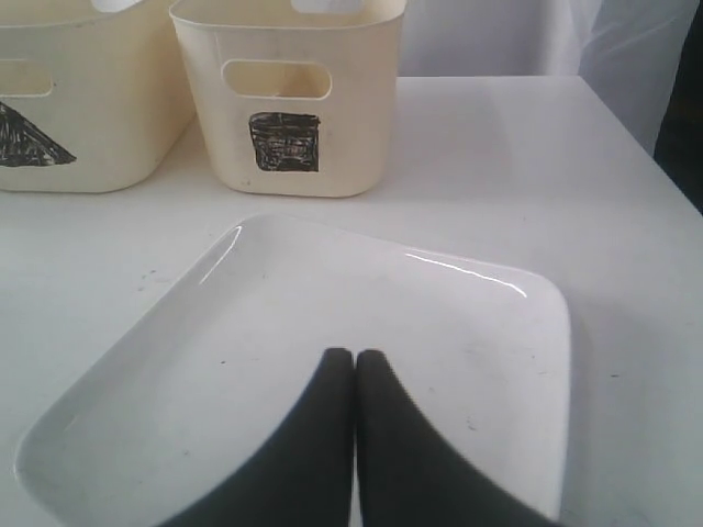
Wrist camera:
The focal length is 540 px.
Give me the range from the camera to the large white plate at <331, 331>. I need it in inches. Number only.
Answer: 13.5
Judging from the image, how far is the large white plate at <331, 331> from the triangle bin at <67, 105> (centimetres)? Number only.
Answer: 26.7
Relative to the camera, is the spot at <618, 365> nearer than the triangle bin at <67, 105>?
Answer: Yes
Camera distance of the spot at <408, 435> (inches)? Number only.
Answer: 3.1
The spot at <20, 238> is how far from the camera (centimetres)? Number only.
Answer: 43.0
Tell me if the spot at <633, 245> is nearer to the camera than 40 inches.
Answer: Yes
